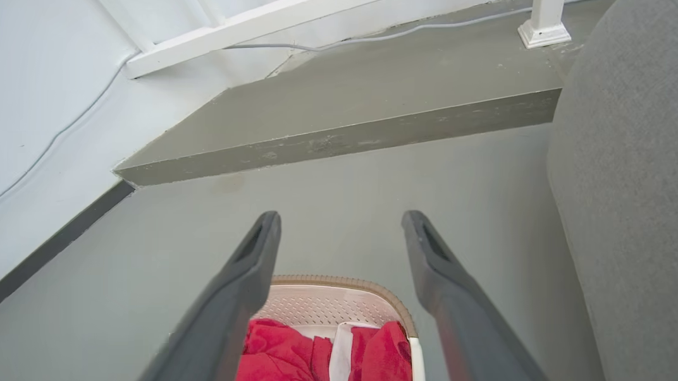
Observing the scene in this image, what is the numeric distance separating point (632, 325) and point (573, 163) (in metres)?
0.15

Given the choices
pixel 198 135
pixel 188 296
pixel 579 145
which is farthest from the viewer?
pixel 198 135

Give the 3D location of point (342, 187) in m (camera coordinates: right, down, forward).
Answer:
(0.007, -0.005, 0.599)

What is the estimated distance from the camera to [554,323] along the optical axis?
36.2cm

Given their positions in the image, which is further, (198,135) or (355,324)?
(198,135)

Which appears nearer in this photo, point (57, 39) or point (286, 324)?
point (286, 324)

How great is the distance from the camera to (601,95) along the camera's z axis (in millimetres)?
243

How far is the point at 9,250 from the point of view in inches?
28.80

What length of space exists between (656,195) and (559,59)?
1.464 ft

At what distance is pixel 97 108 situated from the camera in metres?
0.69

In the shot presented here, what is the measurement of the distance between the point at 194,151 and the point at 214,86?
0.22 meters

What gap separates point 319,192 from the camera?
24.06 inches

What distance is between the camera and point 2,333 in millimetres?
667

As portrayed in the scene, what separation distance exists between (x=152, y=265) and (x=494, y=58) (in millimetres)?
794

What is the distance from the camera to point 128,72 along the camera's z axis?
691 mm

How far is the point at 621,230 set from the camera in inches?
8.45

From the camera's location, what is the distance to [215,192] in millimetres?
714

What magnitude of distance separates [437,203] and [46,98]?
2.697 ft

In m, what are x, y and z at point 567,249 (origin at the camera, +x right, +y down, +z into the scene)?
(0.298, 0.077, 0.407)

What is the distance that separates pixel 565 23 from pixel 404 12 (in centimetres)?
33.8

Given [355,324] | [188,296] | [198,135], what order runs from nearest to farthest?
[355,324]
[188,296]
[198,135]

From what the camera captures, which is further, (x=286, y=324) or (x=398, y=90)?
(x=398, y=90)

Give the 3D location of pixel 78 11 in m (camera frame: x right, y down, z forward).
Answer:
(-0.518, -0.357, 0.587)
